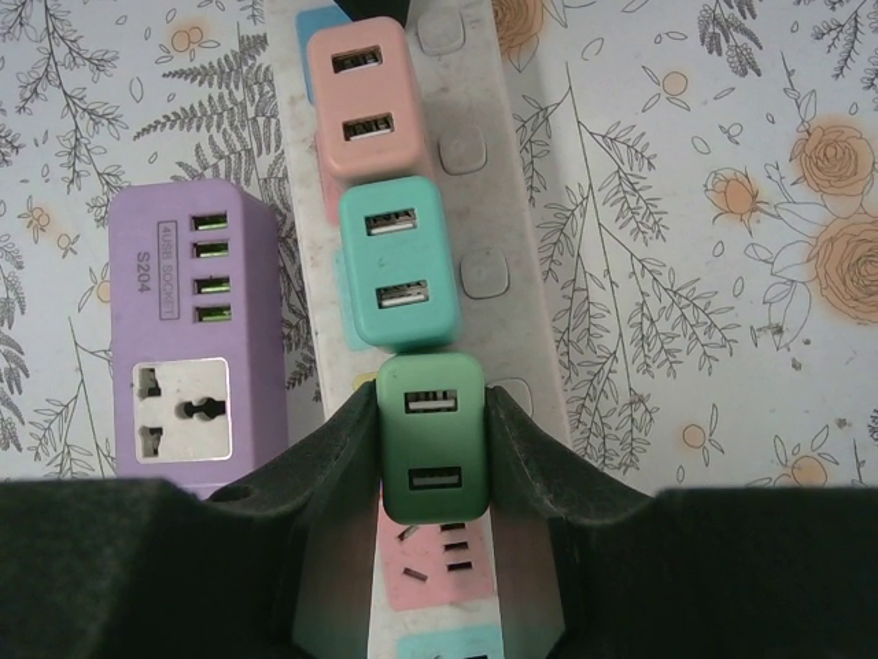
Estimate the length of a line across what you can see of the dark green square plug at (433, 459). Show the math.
True size ≈ 3.9 cm
Edge pixels: (429, 355), (437, 523)
Size in the image = √((437 − 429)² + (523 − 355)²) = 168 px
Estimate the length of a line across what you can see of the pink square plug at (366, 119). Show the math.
True size ≈ 2.6 cm
Edge pixels: (318, 129), (420, 109)
Size in the image = √((420 − 318)² + (129 − 109)²) = 104 px
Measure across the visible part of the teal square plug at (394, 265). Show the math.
True size ≈ 4.2 cm
Edge pixels: (380, 181), (408, 349)
Size in the image = √((408 − 380)² + (349 − 181)²) = 170 px
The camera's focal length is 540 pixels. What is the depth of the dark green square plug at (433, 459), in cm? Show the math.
Depth = focal length × true size / size in the image = 540 × 3.9 / 168 = 12.5 cm
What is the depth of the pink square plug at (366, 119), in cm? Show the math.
Depth = focal length × true size / size in the image = 540 × 2.6 / 104 = 13.5 cm
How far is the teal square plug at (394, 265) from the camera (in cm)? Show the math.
Depth = focal length × true size / size in the image = 540 × 4.2 / 170 = 13.3 cm
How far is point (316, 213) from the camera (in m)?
0.179
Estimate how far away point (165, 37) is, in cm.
22.0
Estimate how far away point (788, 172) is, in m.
0.199
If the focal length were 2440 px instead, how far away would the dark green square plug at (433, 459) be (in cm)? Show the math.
Depth = focal length × true size / size in the image = 2440 × 3.9 / 168 = 56.6 cm
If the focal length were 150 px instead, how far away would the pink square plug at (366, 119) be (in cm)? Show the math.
Depth = focal length × true size / size in the image = 150 × 2.6 / 104 = 3.8 cm
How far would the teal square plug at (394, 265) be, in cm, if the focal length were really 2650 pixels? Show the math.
Depth = focal length × true size / size in the image = 2650 × 4.2 / 170 = 65.5 cm
